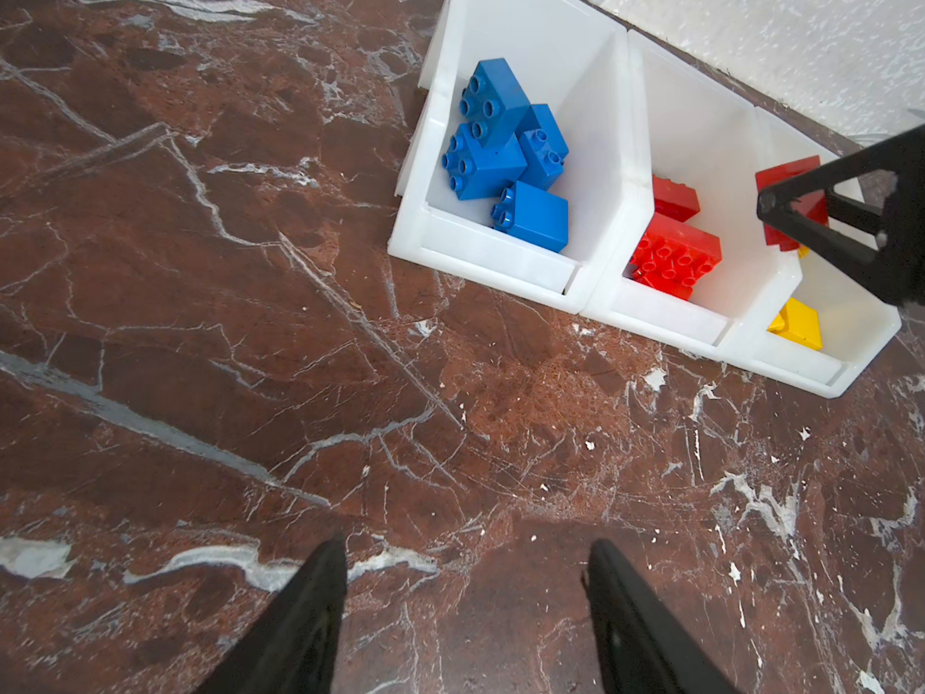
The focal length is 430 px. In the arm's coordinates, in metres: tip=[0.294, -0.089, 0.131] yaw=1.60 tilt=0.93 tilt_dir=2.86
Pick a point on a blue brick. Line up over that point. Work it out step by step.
Blue brick: at (529, 216)
Spot straight below the gripper: (360, 542)
Gap right in the image ~ 0.078 m
Gap up in the image ~ 0.168 m
Image right, in the arm's axes = (cos(yaw), sin(yaw)) = (cos(1.60), sin(1.60)) = (-0.029, 1.000)
Image up, in the arm's axes = (-sin(yaw), cos(yaw)) = (-1.000, -0.029)
Move = gap right * image right + gap up * image up = 0.078 * (-0.029, 1.000) + 0.168 * (-1.000, -0.029) = (-0.170, 0.073) m
New position = tip + move = (0.294, -0.089) + (-0.170, 0.073) = (0.124, -0.016) m
Length of the move = sqrt((-0.170)**2 + 0.073**2) = 0.185 m
Lined up before moving (within 0.02 m)? 0.185 >= 0.02, so no
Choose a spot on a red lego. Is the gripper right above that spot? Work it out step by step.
Red lego: at (814, 208)
Spot straight below the gripper: (360, 542)
Gap right in the image ~ 0.203 m
Gap up in the image ~ 0.151 m
Image right, in the arm's axes = (cos(yaw), sin(yaw)) = (cos(1.60), sin(1.60)) = (-0.029, 1.000)
Image up, in the arm's axes = (-sin(yaw), cos(yaw)) = (-1.000, -0.029)
Move = gap right * image right + gap up * image up = 0.203 * (-0.029, 1.000) + 0.151 * (-1.000, -0.029) = (-0.157, 0.199) m
New position = tip + move = (0.294, -0.089) + (-0.157, 0.199) = (0.137, 0.110) m
Length of the move = sqrt((-0.157)**2 + 0.199**2) = 0.253 m
Lined up (within 0.02 m)? 0.253 >= 0.02, so no
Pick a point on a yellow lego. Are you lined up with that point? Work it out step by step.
Yellow lego: at (797, 323)
Spot straight below the gripper: (360, 542)
Gap right in the image ~ 0.320 m
Gap up in the image ~ 0.141 m
Image right, in the arm's axes = (cos(yaw), sin(yaw)) = (cos(1.60), sin(1.60)) = (-0.029, 1.000)
Image up, in the arm's axes = (-sin(yaw), cos(yaw)) = (-1.000, -0.029)
Move = gap right * image right + gap up * image up = 0.320 * (-0.029, 1.000) + 0.141 * (-1.000, -0.029) = (-0.150, 0.316) m
New position = tip + move = (0.294, -0.089) + (-0.150, 0.316) = (0.144, 0.227) m
Length of the move = sqrt((-0.150)**2 + 0.316**2) = 0.350 m
Lined up (within 0.02 m)? 0.350 >= 0.02, so no
